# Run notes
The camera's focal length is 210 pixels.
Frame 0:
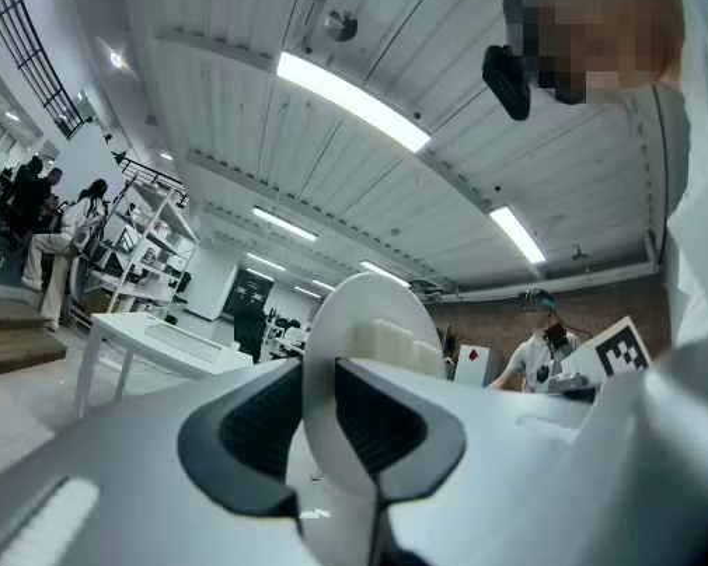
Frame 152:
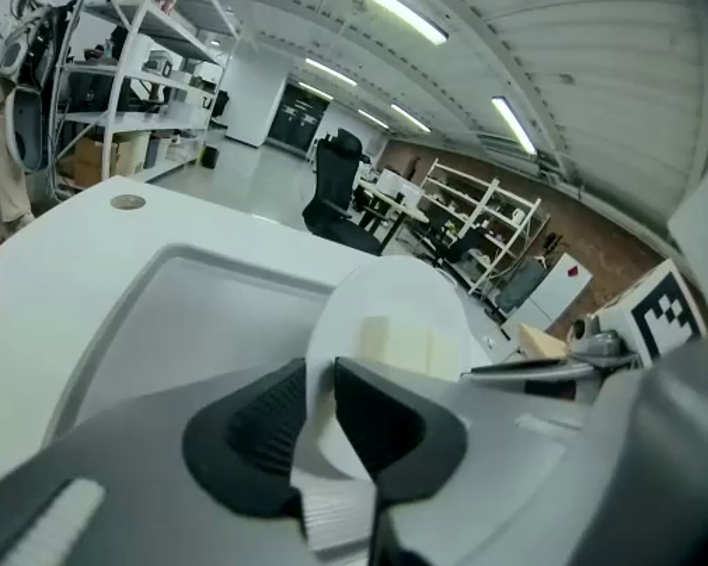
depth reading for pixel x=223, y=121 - 3.91 m
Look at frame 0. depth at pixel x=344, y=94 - 1.04 m
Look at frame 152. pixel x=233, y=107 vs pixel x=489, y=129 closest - pixel x=489, y=129
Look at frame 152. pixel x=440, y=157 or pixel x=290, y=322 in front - pixel x=290, y=322
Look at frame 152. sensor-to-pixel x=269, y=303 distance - 0.20 m
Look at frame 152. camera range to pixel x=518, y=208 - 3.21 m
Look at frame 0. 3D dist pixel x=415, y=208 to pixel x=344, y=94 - 1.71 m
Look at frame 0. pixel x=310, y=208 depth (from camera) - 3.07 m
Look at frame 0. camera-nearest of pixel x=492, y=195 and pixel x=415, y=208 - pixel x=492, y=195
